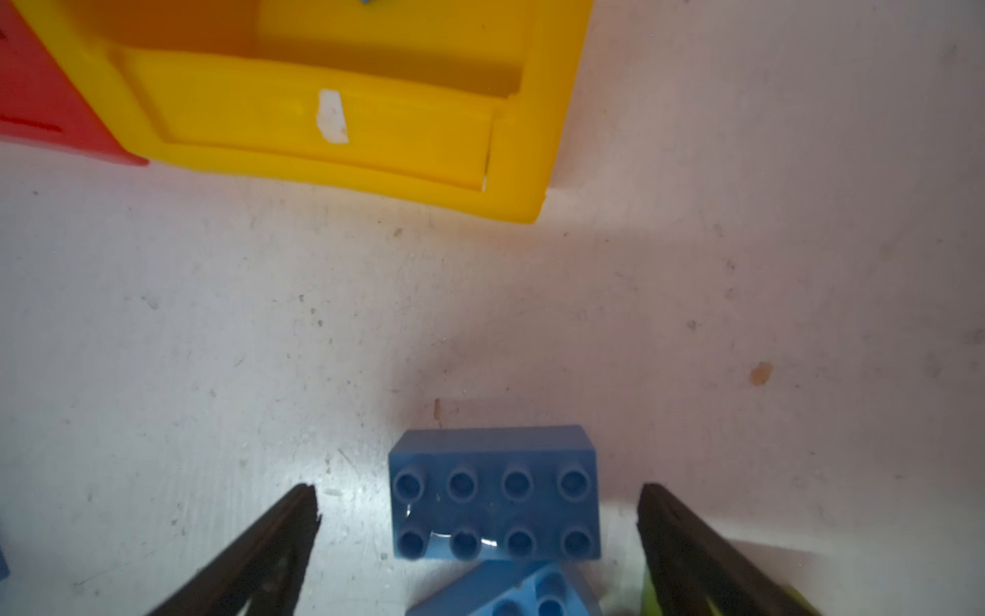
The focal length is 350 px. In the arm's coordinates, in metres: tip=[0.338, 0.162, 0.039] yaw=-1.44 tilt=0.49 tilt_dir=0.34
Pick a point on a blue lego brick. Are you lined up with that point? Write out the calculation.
Blue lego brick: pixel (494, 493)
Going straight down, the gripper lands at: (474, 484)
Offset right in the picture ≈ 0.006 m
Offset up in the picture ≈ -0.003 m
Picture right, in the arm's axes = (cos(yaw), sin(yaw)) = (cos(-1.44), sin(-1.44)) = (0.130, -0.991)
Picture up, in the arm's axes = (-sin(yaw), cos(yaw)) = (0.991, 0.130)
Move = offset right × picture right + offset up × picture up = 0.006 × (0.130, -0.991) + (-0.003) × (0.991, 0.130) = (-0.002, -0.006) m
New position = tip + move = (0.338, 0.162) + (-0.002, -0.006) = (0.336, 0.156) m
Distance to move = √((-0.002)² + (-0.006)²) = 0.006 m
Lined up (within 0.02 m)? 0.006 < 0.02, so yes
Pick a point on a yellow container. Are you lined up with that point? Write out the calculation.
Yellow container: pixel (408, 99)
Going straight down, the gripper lands at: (474, 484)
Offset right in the picture ≈ -0.012 m
Offset up in the picture ≈ 0.094 m
Picture right, in the arm's axes = (cos(yaw), sin(yaw)) = (cos(-1.44), sin(-1.44)) = (0.130, -0.991)
Picture up, in the arm's axes = (-sin(yaw), cos(yaw)) = (0.991, 0.130)
Move = offset right × picture right + offset up × picture up = -0.012 × (0.130, -0.991) + 0.094 × (0.991, 0.130) = (0.092, 0.024) m
New position = tip + move = (0.338, 0.162) + (0.092, 0.024) = (0.430, 0.186) m
Distance to move = √(0.092² + 0.024²) = 0.095 m
Lined up (within 0.02 m)? 0.095 ≥ 0.02, so no
